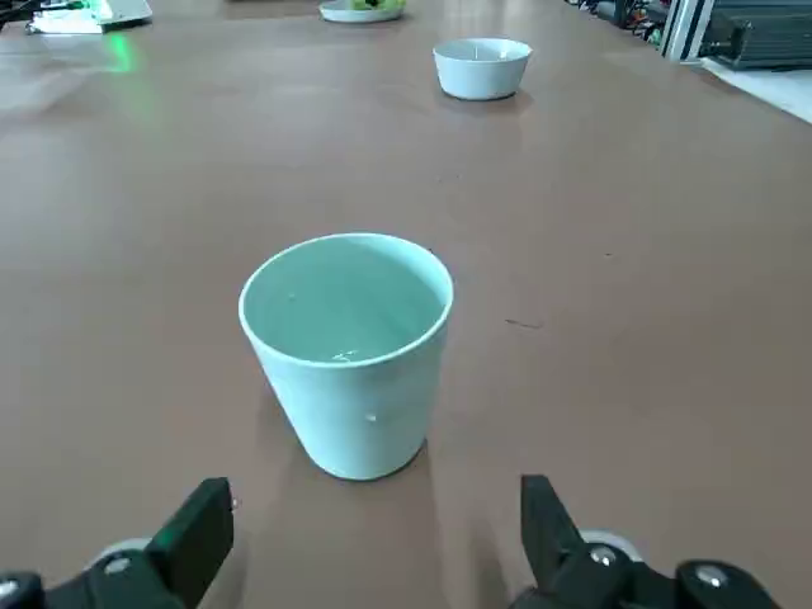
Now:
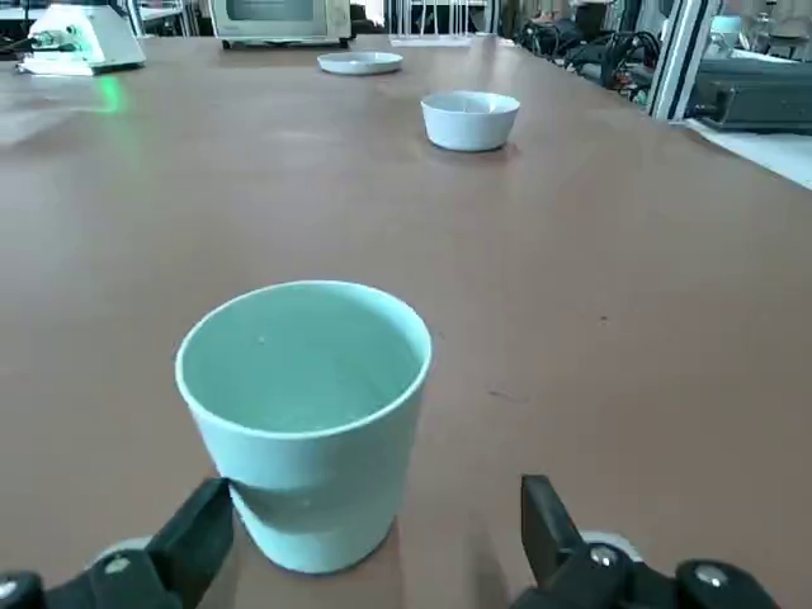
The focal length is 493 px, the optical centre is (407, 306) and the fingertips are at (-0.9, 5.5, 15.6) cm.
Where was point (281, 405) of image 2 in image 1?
[319, 343]
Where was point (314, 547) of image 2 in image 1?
[360, 455]
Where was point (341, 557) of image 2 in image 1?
[380, 467]
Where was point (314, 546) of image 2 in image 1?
[360, 453]
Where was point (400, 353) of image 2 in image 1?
[422, 296]
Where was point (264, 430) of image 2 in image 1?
[310, 361]
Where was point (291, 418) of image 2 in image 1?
[328, 352]
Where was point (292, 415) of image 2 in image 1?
[329, 350]
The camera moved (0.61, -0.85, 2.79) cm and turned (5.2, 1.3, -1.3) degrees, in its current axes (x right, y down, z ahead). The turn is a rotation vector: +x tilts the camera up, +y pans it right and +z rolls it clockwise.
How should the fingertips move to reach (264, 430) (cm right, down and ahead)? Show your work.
Same point in image 1: (310, 361)
Lens distortion: small
Without the rotation = (310, 361) rotated by (-5.2, -1.3, 1.3) degrees = (295, 405)
Disparity in x = 295 − 264 = 31 px
Pixels from centre = 295 − 407 = -112 px
Depth = (focal length × move right − pixels from centre × move ahead) / disparity = (493 × 0.61 − (-112) × 2.79) / 31 = (300.73 − (-312.48)) / 31 = 613.21 / 31 = 19.8 cm
Right of the camera = (x − centre x) × depth / focal length = (264 − 407) × 19.8 / 493 = -5.7 cm
Down from the camera = (y − centre y) × depth / focal length = (430 − 306) × 19.8 / 493 = 5.0 cm
From the fingertips = (right, down, depth) − fingertips = (-5.7, 5.0, 19.8) − (-0.9, 5.5, 15.6) = (-4.8, -0.5, 4.2) cm
Would the fingertips close on that exact spot? no
